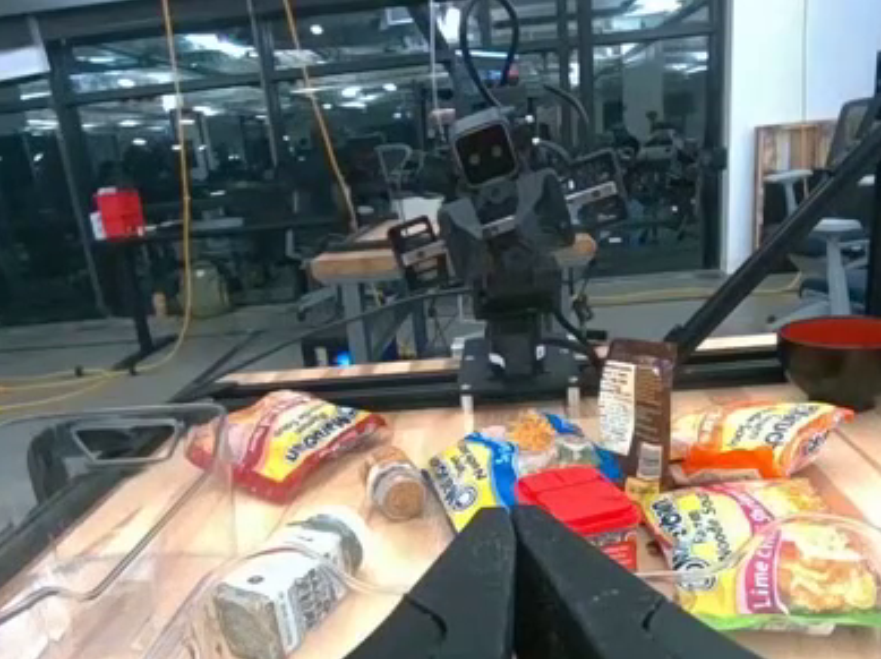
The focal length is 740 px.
Input: To set a cup down as far from the brown taco seasoning packet at (635, 392) as possible, which side of the image should it go on, left or right?
Output: left
Input: If y coordinates were measured upward from the bottom edge of the photo, which of the red flip lid or the brown taco seasoning packet at (635, 392) would have the smaller y?
Output: the red flip lid
